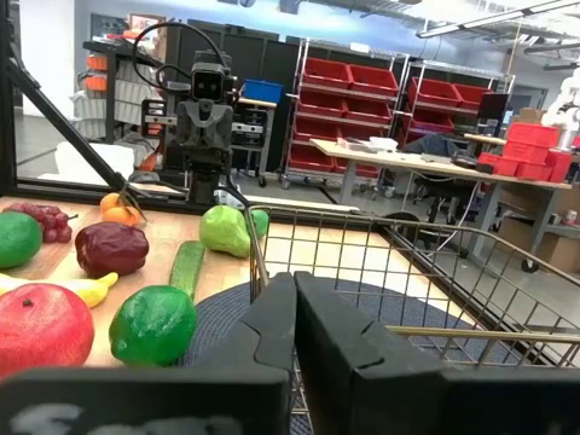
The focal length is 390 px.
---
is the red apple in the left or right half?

left

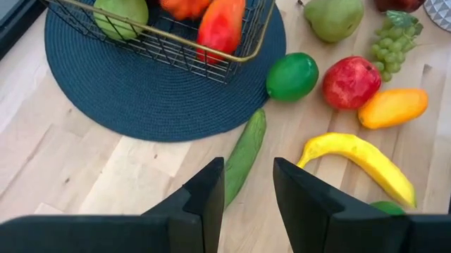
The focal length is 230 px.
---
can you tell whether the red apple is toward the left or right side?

right

